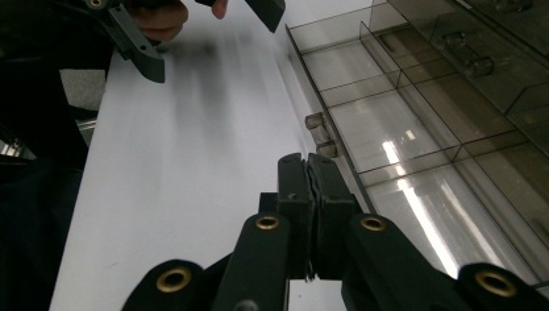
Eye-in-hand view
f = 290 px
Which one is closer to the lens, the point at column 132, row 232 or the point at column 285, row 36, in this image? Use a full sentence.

It looks like the point at column 132, row 232 is nearer.

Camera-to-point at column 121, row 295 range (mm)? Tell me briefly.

Roughly 155mm.

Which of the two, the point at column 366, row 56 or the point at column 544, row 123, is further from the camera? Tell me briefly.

The point at column 366, row 56, it's more distant.

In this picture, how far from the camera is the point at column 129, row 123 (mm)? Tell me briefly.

The point at column 129, row 123 sits about 238mm away.

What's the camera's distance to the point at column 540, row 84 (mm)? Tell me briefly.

The camera is 125mm from the point at column 540, row 84.

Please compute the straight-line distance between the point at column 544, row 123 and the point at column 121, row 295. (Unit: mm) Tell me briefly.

Somewhere around 226mm.

